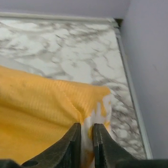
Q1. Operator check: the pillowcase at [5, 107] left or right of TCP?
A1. left

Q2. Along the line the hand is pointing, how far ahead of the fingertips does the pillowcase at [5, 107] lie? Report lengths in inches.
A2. approx. 0.8 in

